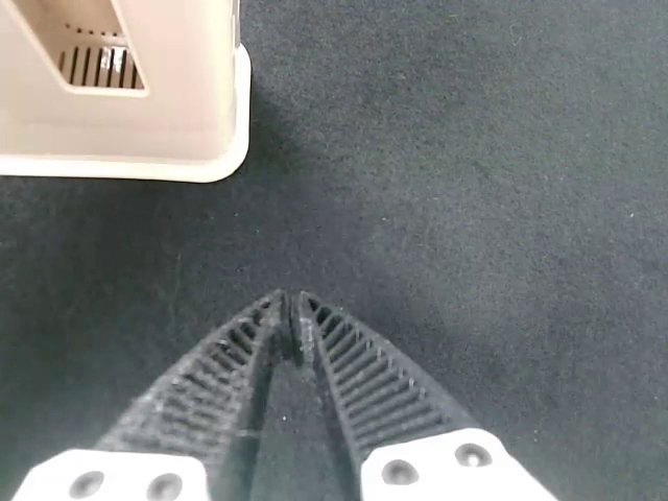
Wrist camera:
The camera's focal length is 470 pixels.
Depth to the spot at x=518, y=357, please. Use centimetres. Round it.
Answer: Approximately 18 centimetres
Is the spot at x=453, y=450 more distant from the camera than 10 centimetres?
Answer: Nope
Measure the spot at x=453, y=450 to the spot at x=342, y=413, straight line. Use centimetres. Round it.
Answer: Approximately 2 centimetres
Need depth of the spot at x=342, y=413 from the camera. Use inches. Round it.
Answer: Approximately 4 inches
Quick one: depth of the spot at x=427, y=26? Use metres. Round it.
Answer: Approximately 0.22 metres
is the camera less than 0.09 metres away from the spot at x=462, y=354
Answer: Nope
